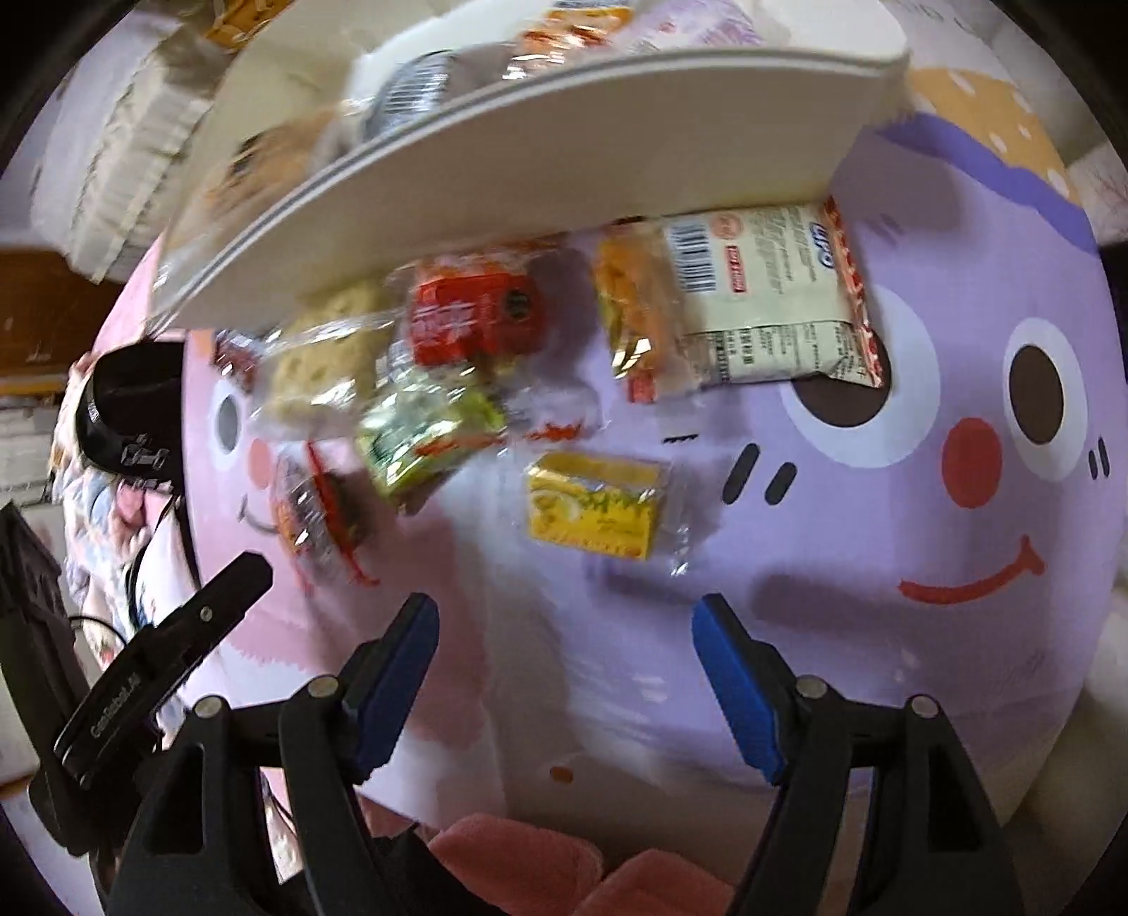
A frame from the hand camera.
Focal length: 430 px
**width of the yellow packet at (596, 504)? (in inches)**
About 1.7 inches.

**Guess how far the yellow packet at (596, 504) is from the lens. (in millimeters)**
About 132 millimeters.

